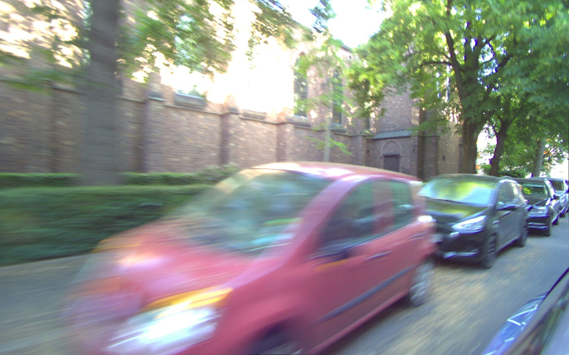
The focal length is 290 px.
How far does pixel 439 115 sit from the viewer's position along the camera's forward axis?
24.9 metres

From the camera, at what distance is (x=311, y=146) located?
25268 millimetres

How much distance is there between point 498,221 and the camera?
4.99 m

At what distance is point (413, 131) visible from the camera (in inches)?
1109

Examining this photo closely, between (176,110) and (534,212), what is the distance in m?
17.0

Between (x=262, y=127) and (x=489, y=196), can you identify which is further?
(x=262, y=127)

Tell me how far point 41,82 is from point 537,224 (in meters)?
11.6

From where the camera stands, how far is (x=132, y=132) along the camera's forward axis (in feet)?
53.2

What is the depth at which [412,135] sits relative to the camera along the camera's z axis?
28.2 meters

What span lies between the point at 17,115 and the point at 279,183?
1590cm

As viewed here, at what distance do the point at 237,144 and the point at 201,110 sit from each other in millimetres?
3097

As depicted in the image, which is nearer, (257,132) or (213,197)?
(213,197)

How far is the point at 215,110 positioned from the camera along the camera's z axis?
1945 centimetres

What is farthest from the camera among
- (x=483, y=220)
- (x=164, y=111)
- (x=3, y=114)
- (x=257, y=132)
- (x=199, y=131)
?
(x=257, y=132)

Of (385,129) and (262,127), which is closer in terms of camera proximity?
(262,127)

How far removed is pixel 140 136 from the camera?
1647cm

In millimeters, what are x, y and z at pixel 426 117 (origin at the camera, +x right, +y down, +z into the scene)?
(14050, -5263, 28440)

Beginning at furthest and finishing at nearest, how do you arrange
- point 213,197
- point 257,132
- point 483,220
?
point 257,132 → point 483,220 → point 213,197

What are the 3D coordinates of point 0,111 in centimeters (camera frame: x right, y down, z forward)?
(-1216, -263, 1276)

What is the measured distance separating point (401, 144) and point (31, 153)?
28890 millimetres

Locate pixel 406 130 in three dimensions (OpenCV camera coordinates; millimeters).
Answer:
(12596, -4266, 29506)

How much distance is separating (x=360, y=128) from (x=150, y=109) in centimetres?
1937

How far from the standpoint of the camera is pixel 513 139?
27.0 m
